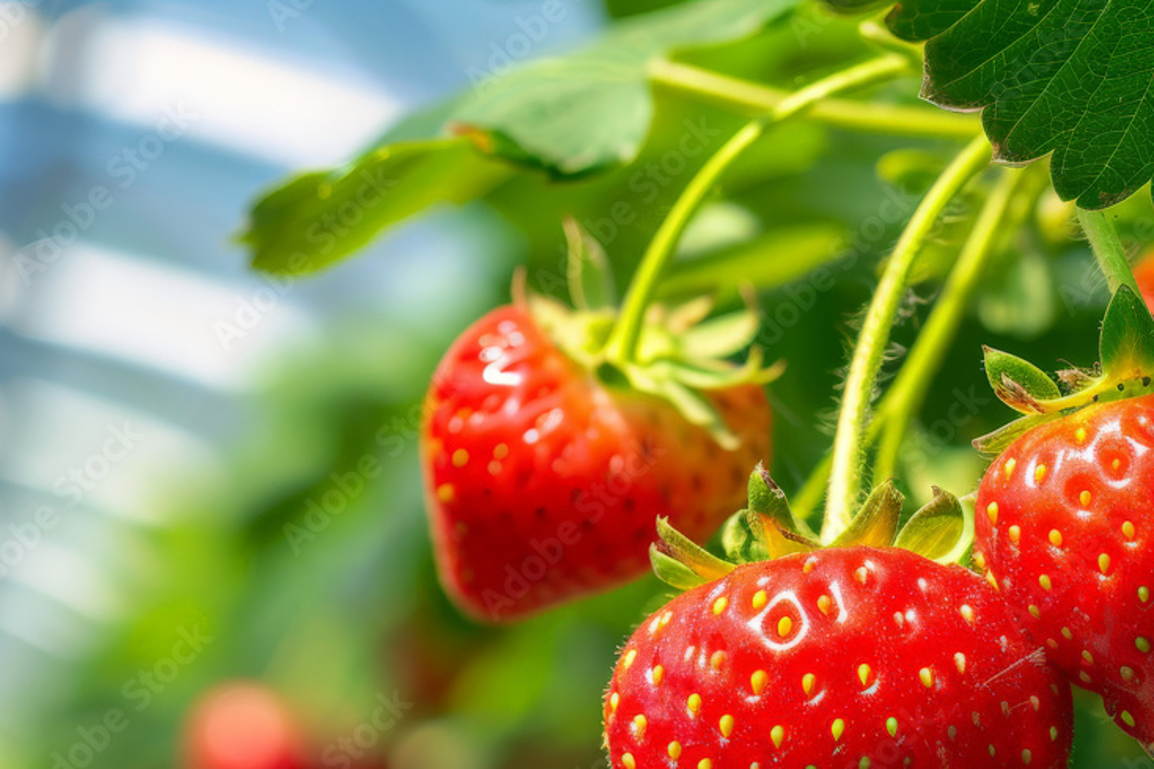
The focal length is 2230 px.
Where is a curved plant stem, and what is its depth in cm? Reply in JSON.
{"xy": [882, 332], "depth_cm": 18.4}
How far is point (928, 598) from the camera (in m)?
0.174
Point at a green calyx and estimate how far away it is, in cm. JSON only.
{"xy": [1135, 367], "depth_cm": 17.6}
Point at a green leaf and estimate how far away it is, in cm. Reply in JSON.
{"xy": [362, 202], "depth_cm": 22.7}
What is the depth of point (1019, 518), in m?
0.173
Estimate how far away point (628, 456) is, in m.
0.218
